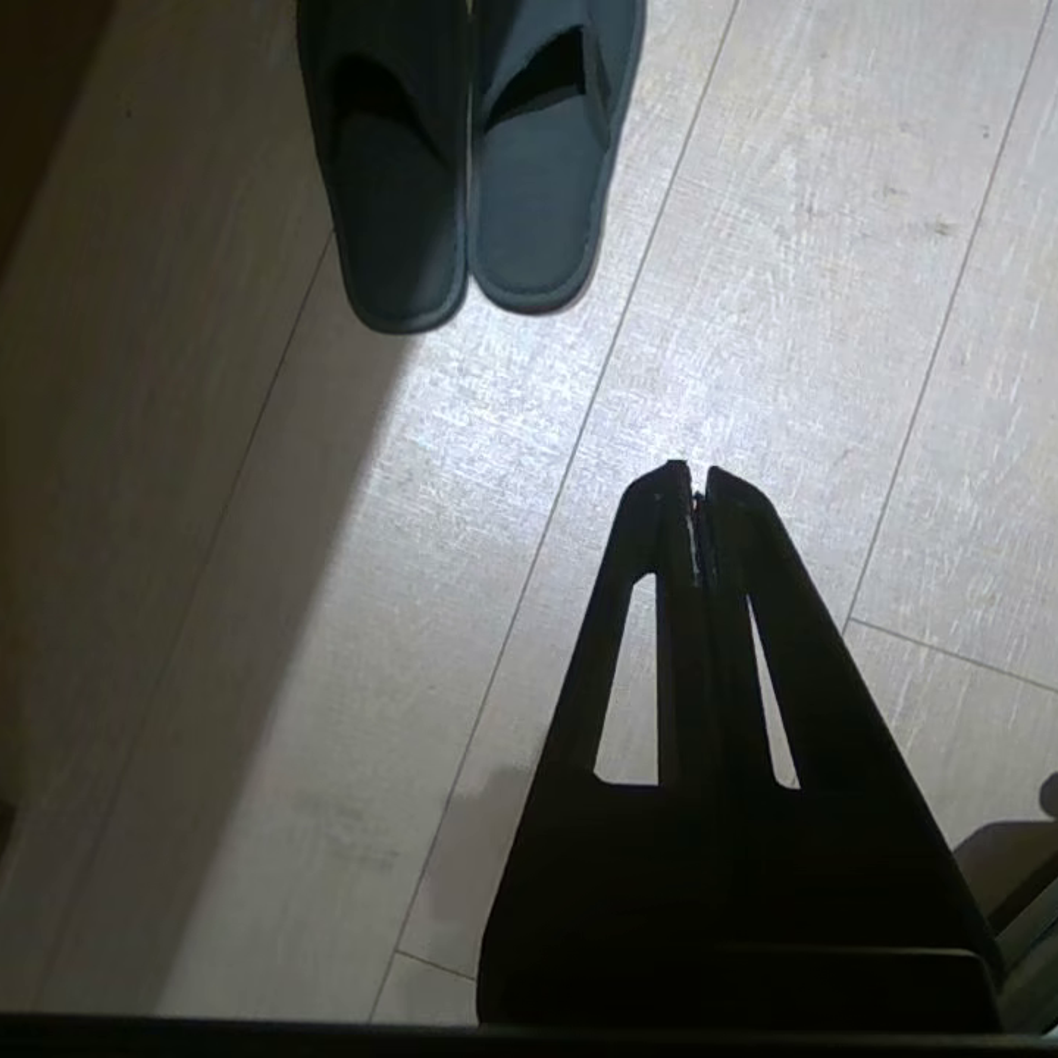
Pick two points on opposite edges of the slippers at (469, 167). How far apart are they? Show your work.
Physical size: about 18.7 cm
Edge pixels: (319, 167), (613, 167)
Apparent size = 613 - 319 = 294 px
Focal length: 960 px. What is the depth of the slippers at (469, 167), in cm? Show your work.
Depth = focal length * physical size / apparent size = 960 * 18.7 / 294 = 61.1 cm
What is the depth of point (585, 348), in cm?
61.1
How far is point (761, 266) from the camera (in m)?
0.62
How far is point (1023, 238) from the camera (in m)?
0.62
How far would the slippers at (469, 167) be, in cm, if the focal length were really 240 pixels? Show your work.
Depth = focal length * physical size / apparent size = 240 * 18.7 / 294 = 15.3 cm
